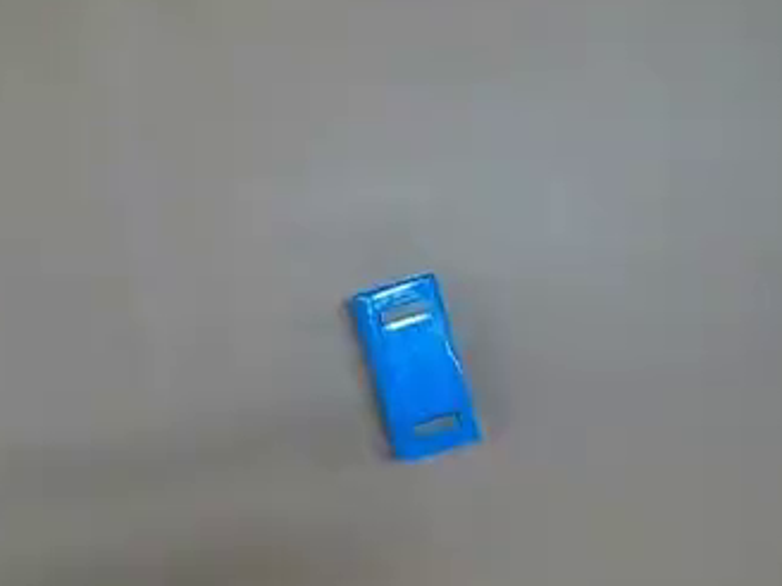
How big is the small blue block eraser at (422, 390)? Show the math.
Physical size ≈ 10.6 cm
Endpoints: (390, 285), (441, 451)
Apparent size = sqrt((441 - 390)^2 + (451 - 285)^2) = 174 px
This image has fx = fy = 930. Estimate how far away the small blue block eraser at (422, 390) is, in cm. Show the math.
Depth = focal length * physical size / apparent size = 930 * 10.6 / 174 = 56.7 cm
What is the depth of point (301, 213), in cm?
58.5
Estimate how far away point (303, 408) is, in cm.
59.7
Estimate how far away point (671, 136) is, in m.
0.582
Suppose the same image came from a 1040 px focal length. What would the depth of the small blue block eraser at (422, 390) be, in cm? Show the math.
Depth = focal length * physical size / apparent size = 1040 * 10.6 / 174 = 63.4 cm
